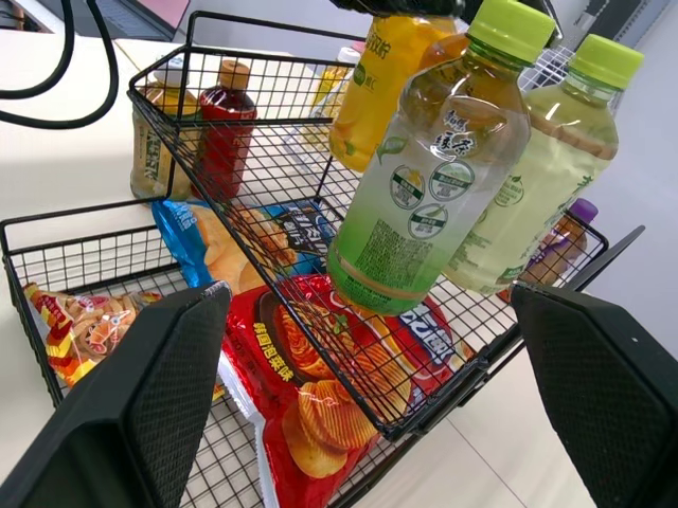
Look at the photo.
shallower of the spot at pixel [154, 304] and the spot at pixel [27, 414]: the spot at pixel [154, 304]
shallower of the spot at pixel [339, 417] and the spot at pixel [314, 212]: the spot at pixel [339, 417]
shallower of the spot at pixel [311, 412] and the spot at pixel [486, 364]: the spot at pixel [486, 364]
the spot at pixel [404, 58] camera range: 0.27 m
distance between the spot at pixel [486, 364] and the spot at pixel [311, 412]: 0.13 m
